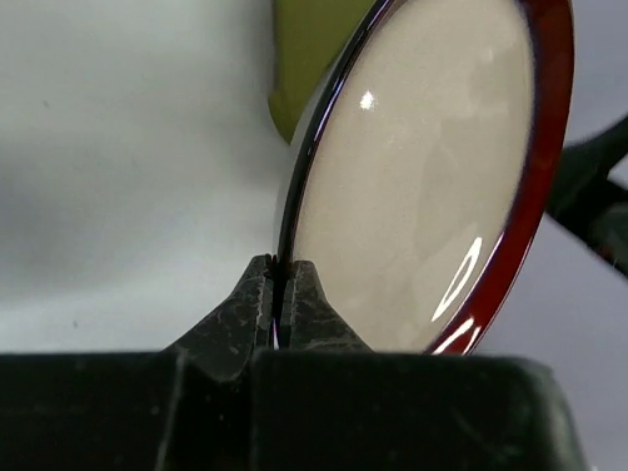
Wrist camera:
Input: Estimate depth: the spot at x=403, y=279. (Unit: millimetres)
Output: 217 mm.
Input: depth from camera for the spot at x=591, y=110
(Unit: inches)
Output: 30.3 in.
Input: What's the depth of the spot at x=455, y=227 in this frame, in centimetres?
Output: 23.6 cm.
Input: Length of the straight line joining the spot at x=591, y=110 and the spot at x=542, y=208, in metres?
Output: 0.614 m.
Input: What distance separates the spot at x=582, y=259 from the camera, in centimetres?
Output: 79.4 cm.
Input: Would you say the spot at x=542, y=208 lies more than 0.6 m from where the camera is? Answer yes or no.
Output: No.
